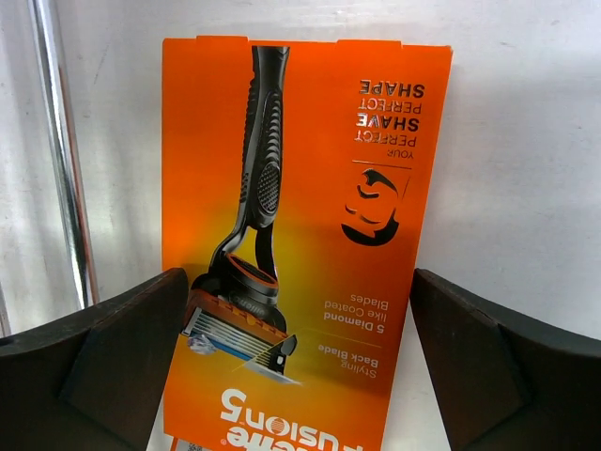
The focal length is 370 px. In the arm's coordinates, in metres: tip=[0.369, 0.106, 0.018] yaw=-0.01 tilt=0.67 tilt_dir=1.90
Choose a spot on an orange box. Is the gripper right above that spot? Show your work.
Orange box: pixel (299, 145)
Where the gripper would land: (291, 270)
Error right in the picture ≈ 0.005 m
Error up in the picture ≈ 0.050 m
Picture right, in the arm's axes = (cos(yaw), sin(yaw)) = (cos(-0.01), sin(-0.01)) = (1.000, -0.010)
Picture up, in the arm's axes = (-sin(yaw), cos(yaw)) = (0.010, 1.000)
Move = error right * picture right + error up * picture up = 0.005 * (1.000, -0.010) + 0.050 * (0.010, 1.000) = (0.005, 0.050) m
New position = tip + move = (0.369, 0.106) + (0.005, 0.050) = (0.374, 0.156) m
Distance to move = sqrt(0.005^2 + 0.050^2) = 0.050 m
Lined up (within 0.02 m)? 0.050 >= 0.02, so no
